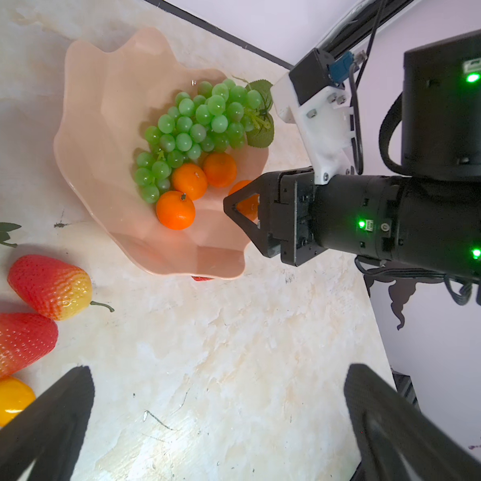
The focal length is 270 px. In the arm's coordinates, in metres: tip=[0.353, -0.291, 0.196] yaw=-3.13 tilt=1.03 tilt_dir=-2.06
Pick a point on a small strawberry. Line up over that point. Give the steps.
Small strawberry: at (53, 286)
Going straight down, the gripper lands at: (81, 363)
Error right in the image: about -0.036 m
Error up in the image: about 0.050 m
Image right, in the arm's axes = (cos(yaw), sin(yaw)) = (cos(-3.13), sin(-3.13)) = (-1.000, -0.012)
Image up, in the arm's axes = (-sin(yaw), cos(yaw)) = (0.012, -1.000)
Move = error right * image right + error up * image up = -0.036 * (-1.000, -0.012) + 0.050 * (0.012, -1.000) = (0.037, -0.050) m
Goal = tip + move = (0.353, -0.291) + (0.037, -0.050) = (0.390, -0.341) m
Length of the move = sqrt(0.037^2 + (-0.050)^2) = 0.062 m
Lined up already (within 0.02 m)? 0.062 >= 0.02, so no
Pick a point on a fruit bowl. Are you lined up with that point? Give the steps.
Fruit bowl: at (123, 85)
Going straight down, the gripper lands at: (81, 363)
Error right in the image: about -0.012 m (measured in the arm's xy plane; from this camera angle, the point appears right of the landing spot)
Error up in the image: about 0.253 m
Image right, in the arm's axes = (cos(yaw), sin(yaw)) = (cos(-3.13), sin(-3.13)) = (-1.000, -0.012)
Image up, in the arm's axes = (-sin(yaw), cos(yaw)) = (0.012, -1.000)
Move = error right * image right + error up * image up = -0.012 * (-1.000, -0.012) + 0.253 * (0.012, -1.000) = (0.015, -0.253) m
Goal = tip + move = (0.353, -0.291) + (0.015, -0.253) = (0.368, -0.544) m
Length of the move = sqrt(0.015^2 + (-0.253)^2) = 0.253 m
Lined up (within 0.02 m)? 0.253 >= 0.02, so no
